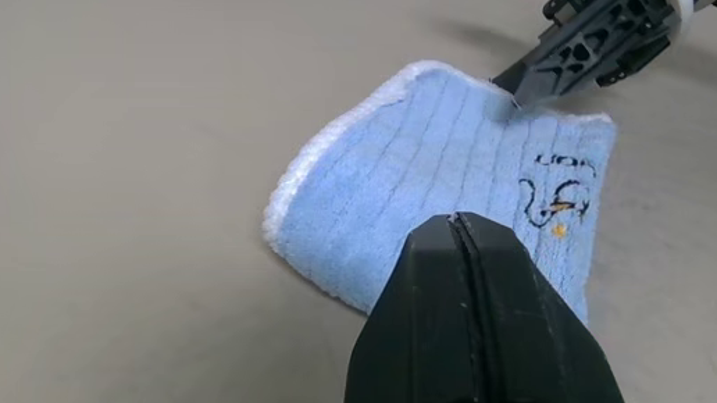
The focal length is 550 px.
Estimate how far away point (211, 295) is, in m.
0.20
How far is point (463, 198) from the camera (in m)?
0.24
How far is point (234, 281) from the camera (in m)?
0.21
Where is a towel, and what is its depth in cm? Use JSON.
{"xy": [439, 143], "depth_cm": 26.8}
